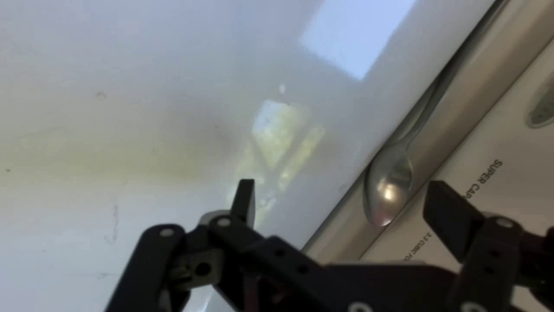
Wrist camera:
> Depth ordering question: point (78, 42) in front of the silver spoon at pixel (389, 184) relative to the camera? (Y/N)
Y
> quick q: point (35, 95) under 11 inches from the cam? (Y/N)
Y
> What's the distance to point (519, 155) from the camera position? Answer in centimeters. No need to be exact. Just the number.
17
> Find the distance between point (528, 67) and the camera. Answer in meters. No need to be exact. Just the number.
0.18
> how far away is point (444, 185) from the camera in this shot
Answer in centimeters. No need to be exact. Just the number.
15
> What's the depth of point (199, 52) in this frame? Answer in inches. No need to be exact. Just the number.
6
